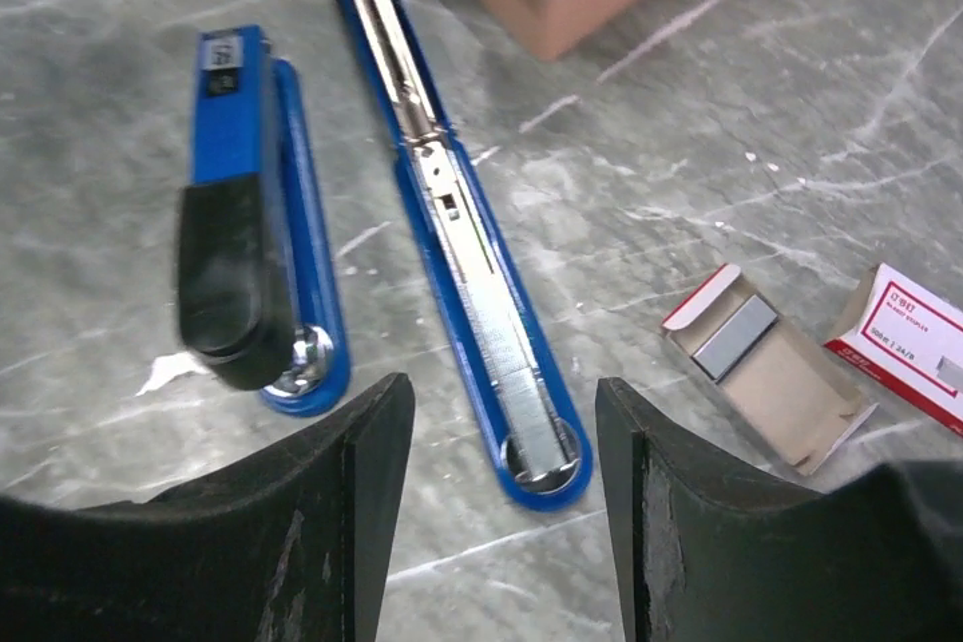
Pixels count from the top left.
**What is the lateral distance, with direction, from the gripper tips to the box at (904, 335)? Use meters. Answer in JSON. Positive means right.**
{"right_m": 0.152}

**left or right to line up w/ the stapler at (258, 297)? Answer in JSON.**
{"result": "left"}

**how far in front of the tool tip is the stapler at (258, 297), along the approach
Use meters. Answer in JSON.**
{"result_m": 0.031}

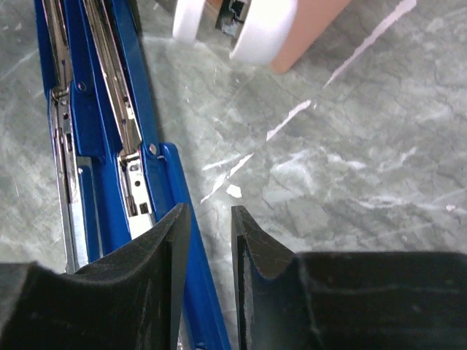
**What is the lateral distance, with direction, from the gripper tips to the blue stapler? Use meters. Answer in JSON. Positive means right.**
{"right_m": -0.051}

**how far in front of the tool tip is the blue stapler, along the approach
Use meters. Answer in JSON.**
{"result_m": 0.032}

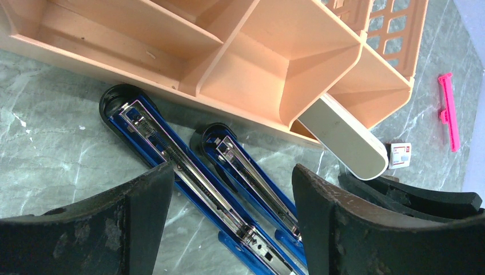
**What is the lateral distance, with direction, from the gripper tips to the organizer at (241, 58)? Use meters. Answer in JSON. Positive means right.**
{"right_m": 0.005}

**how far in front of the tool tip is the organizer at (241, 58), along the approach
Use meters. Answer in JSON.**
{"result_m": 0.076}

